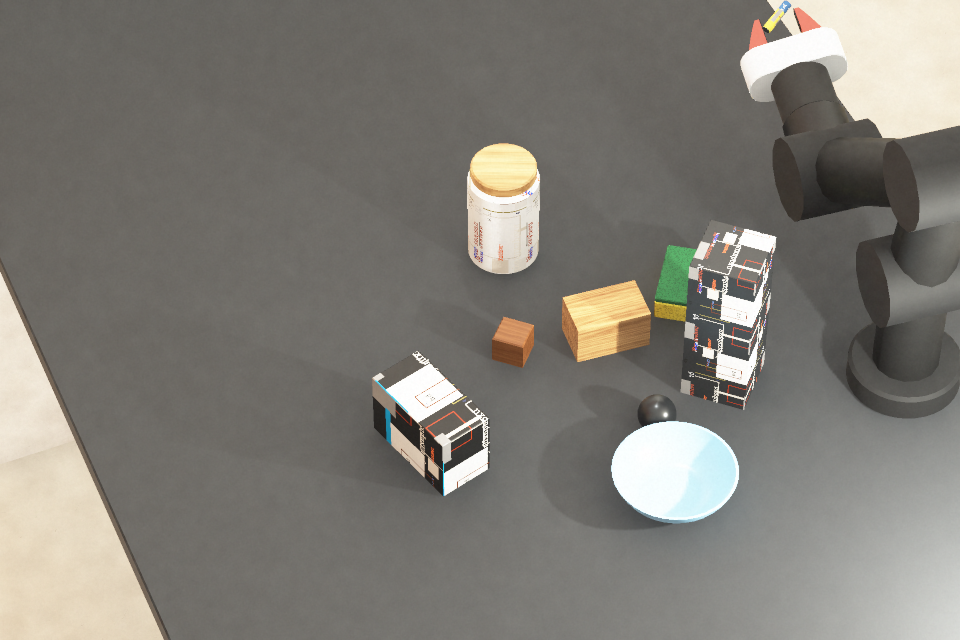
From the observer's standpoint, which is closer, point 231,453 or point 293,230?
point 231,453

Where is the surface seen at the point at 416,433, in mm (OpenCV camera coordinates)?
(-68, 121, 3322)

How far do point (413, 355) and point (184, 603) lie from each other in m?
0.369

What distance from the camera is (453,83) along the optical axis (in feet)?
12.397

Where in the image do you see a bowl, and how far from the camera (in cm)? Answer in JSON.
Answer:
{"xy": [675, 471], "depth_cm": 336.3}

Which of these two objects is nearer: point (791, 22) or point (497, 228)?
point (497, 228)

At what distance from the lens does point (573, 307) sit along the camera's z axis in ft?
11.354

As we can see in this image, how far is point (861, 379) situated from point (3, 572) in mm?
1527

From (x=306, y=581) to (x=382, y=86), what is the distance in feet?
2.482

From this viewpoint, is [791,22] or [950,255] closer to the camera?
[950,255]

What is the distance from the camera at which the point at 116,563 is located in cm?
444.3

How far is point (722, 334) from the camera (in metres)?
3.350

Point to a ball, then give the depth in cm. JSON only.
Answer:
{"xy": [656, 410], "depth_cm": 337.4}

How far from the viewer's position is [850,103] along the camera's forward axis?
5.077 metres

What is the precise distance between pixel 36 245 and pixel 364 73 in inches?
18.53

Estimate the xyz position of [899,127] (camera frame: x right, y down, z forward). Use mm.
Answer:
(679, -312, 5039)

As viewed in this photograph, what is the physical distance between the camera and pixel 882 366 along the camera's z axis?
3410 millimetres

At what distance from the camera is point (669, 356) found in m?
3.480

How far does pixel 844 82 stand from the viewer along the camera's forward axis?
5110 millimetres
